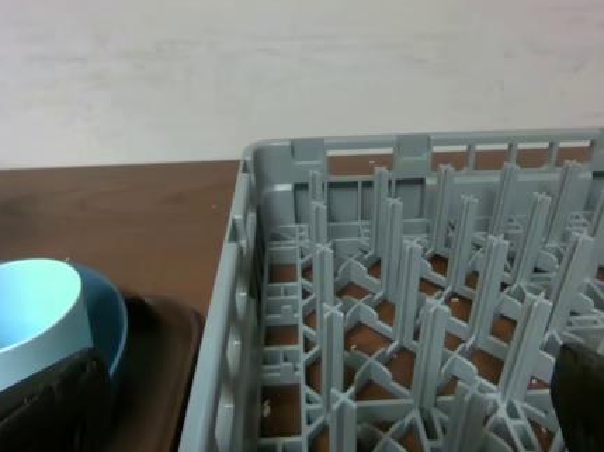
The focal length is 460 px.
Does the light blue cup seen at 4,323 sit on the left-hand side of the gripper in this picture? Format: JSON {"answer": true}
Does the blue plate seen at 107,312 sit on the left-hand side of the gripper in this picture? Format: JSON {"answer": true}
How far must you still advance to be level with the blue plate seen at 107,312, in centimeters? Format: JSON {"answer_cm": 17.4}
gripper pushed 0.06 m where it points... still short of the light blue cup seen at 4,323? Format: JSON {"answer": true}
